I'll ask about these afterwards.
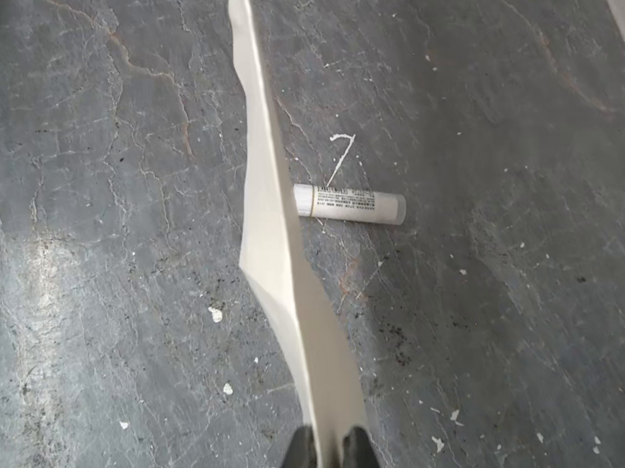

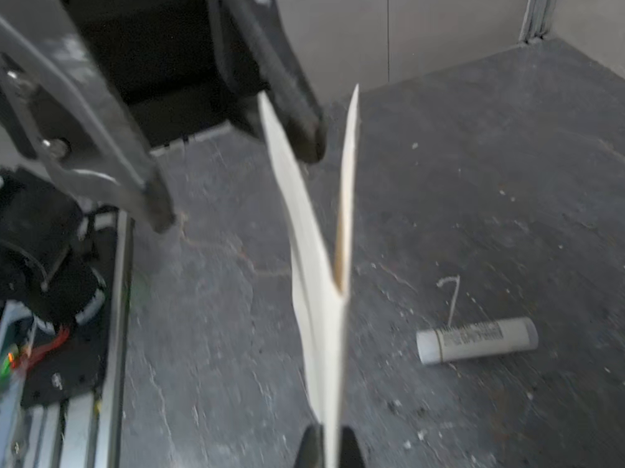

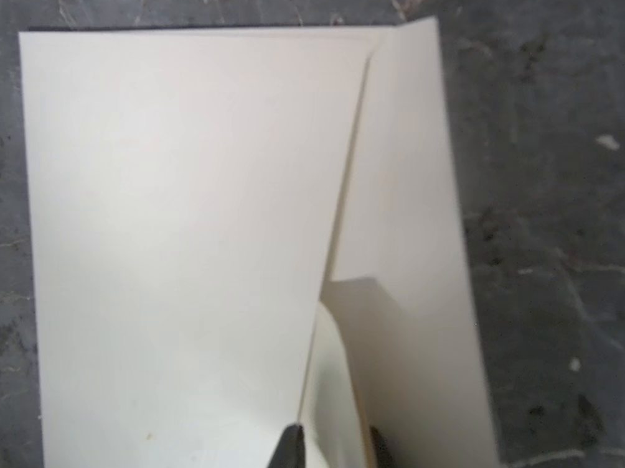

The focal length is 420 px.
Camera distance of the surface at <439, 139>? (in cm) Estimated at 8.6 centimeters.
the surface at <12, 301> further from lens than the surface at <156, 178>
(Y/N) Y.
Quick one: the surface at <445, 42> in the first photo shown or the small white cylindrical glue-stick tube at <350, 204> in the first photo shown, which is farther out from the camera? The surface at <445, 42> in the first photo shown, I'd say.
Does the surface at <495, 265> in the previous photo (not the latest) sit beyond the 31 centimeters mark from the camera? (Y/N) Y.
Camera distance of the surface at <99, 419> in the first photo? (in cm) Maybe 30.5 centimeters.
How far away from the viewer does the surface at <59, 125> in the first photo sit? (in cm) About 35.4 centimeters from the camera.
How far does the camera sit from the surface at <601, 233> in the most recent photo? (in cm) Looks like 7.8 centimeters.
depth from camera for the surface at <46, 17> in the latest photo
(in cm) 12.0 centimeters or so.
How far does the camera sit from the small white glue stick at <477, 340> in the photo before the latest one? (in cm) Its depth is about 34.8 centimeters.
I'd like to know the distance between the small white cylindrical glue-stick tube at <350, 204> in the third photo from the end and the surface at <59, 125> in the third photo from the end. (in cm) approx 24.9 centimeters
